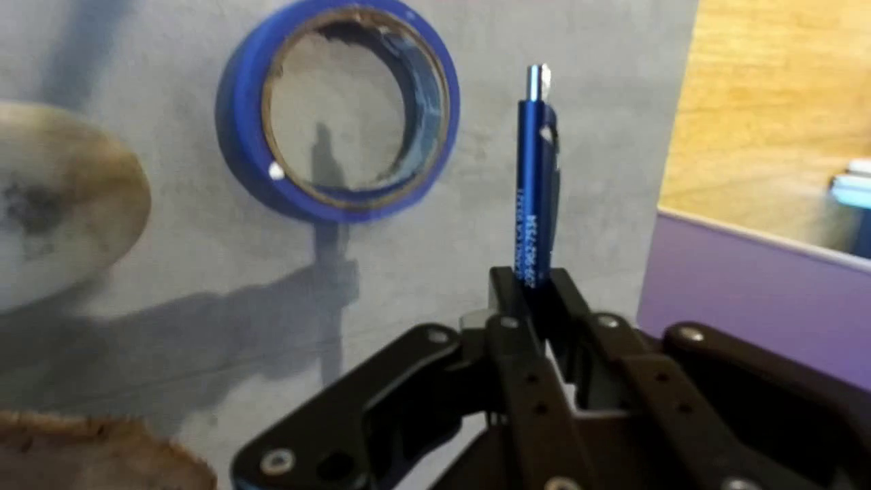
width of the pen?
1.3 cm
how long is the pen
6.6 cm
